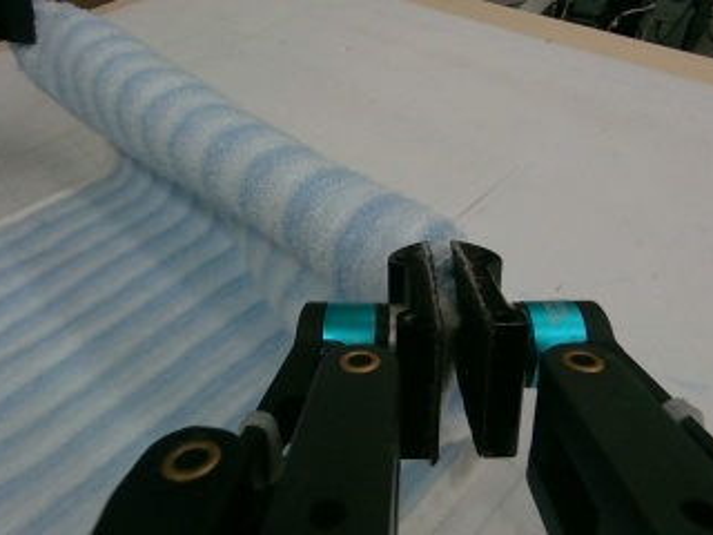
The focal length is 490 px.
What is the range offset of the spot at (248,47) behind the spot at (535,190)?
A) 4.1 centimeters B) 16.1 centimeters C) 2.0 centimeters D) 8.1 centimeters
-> B)
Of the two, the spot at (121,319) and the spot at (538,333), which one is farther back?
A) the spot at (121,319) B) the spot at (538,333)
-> A)
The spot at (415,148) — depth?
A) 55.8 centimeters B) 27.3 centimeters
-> B)
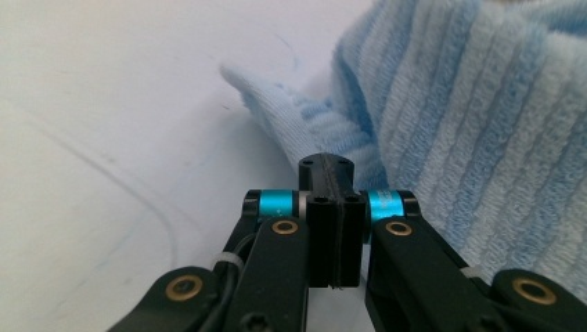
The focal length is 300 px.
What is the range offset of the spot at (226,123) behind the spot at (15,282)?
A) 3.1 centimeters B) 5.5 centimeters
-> B)
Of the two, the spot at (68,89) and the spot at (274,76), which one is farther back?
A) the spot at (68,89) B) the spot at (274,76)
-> B)
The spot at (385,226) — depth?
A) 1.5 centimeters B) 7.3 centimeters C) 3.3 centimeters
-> B)
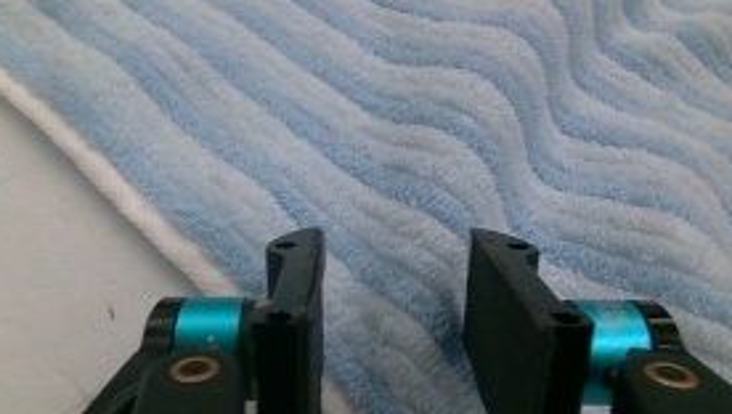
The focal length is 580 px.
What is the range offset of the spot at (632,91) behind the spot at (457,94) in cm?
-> 2.6 centimeters.
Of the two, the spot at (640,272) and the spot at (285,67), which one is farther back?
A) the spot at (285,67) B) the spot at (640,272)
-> A)
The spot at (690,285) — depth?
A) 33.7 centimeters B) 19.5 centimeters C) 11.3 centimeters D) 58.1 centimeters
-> C)
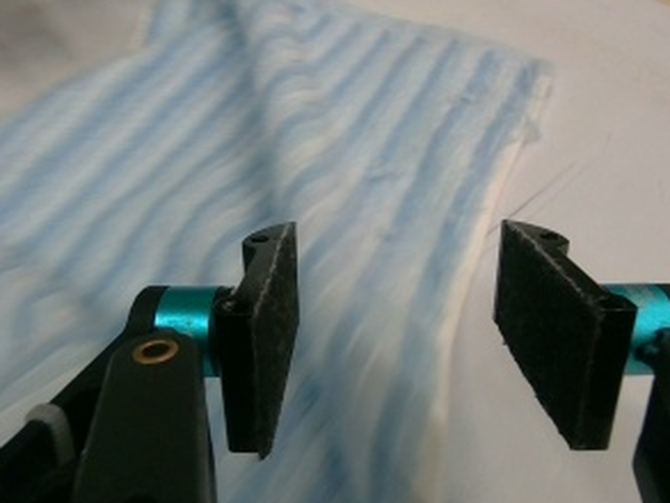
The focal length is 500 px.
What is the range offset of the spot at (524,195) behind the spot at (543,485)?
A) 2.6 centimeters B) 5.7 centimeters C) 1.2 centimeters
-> B)
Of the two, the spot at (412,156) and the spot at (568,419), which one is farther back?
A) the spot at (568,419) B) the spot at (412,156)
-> B)
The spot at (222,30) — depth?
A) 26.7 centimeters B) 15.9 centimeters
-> A)
